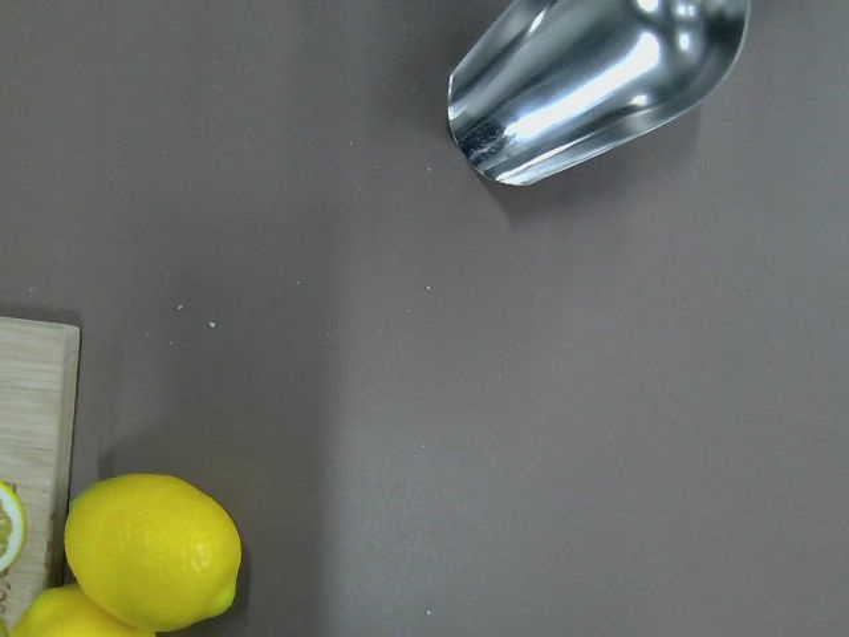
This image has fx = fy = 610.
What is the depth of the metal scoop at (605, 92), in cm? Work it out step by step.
Real size ≈ 12.6 cm
Edges: (449, 92), (710, 92)
Size in pixels = 710 − 449 = 261 px
Depth = focal length × real size / size in pixels = 610 × 12.6 / 261 = 29.4 cm
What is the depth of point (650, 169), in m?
0.333
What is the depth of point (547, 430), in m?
0.341
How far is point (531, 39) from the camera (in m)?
0.302
